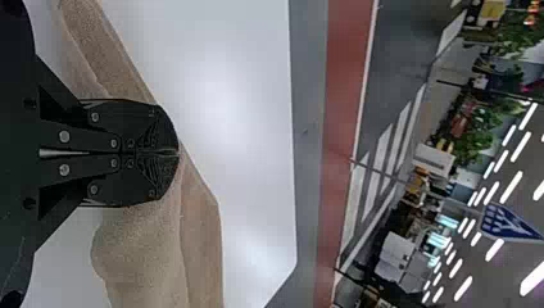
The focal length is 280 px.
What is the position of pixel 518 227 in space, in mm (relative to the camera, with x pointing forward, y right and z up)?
(2690, 2413, -734)

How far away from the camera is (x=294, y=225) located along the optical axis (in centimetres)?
86.1

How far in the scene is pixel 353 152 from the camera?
3.676 meters

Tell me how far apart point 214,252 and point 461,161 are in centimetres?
1043.0

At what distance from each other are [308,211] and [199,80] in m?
2.929

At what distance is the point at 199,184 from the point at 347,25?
2.284 meters

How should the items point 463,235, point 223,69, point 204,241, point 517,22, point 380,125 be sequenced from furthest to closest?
point 463,235 → point 517,22 → point 380,125 → point 204,241 → point 223,69

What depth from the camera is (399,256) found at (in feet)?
25.287

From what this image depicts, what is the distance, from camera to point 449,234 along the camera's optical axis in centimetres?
893.5

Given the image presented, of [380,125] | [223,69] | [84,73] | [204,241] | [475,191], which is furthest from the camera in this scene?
[475,191]

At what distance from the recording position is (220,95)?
1.438 ft

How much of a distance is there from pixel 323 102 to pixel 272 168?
1961 millimetres

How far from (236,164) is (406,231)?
30.428ft

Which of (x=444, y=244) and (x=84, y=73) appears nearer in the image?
(x=84, y=73)

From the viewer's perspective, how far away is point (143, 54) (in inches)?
12.75

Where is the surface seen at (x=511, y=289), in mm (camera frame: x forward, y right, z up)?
(4617, 4004, -2290)

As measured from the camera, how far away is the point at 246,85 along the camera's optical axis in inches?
18.81

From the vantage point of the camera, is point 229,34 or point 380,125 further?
point 380,125

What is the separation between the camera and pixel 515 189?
24.008 feet

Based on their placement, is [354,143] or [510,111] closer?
[354,143]

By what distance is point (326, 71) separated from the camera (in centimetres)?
232.0

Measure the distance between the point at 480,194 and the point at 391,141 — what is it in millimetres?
7020

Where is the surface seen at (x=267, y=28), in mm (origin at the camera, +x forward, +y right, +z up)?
(466, -8, 208)
